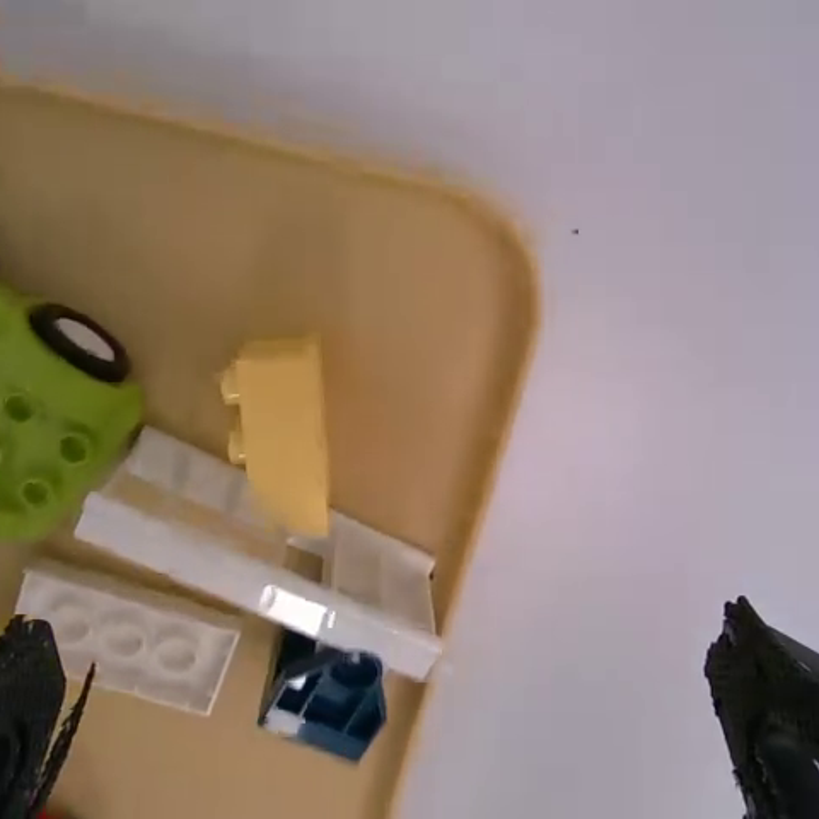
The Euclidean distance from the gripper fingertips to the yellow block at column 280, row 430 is 0.087 metres.
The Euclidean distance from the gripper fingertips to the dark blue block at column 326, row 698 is 0.105 metres.
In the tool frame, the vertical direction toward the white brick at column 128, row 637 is down.
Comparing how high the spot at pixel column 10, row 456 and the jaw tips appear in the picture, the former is higher.
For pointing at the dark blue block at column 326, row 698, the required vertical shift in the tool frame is down.
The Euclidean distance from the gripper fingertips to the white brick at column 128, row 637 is 0.138 metres.
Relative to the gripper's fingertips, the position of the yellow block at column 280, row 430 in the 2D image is higher.
